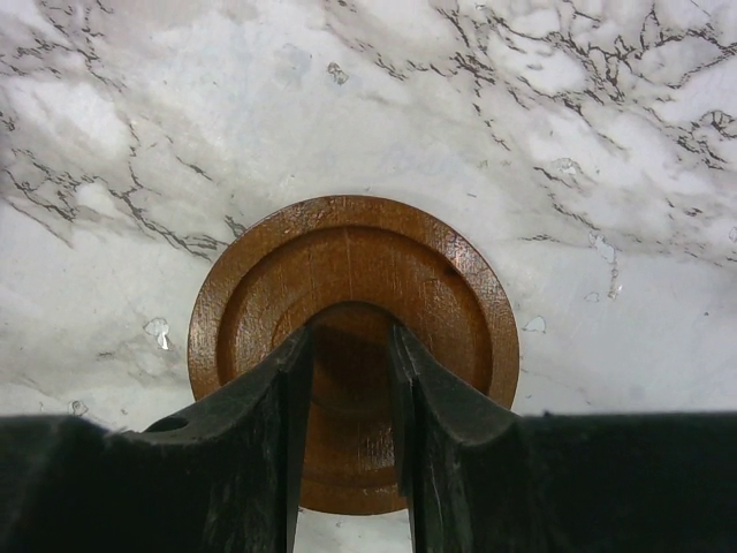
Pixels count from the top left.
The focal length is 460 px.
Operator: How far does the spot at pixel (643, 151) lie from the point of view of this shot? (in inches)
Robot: Approx. 6 in.
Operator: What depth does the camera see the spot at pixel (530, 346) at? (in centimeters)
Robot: Approx. 16 cm.
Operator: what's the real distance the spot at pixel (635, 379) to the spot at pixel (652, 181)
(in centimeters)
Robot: Approx. 7 cm.
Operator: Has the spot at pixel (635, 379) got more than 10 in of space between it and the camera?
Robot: No.
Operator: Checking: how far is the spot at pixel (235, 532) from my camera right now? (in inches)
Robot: Approx. 3 in.
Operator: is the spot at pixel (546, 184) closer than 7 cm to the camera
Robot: No.
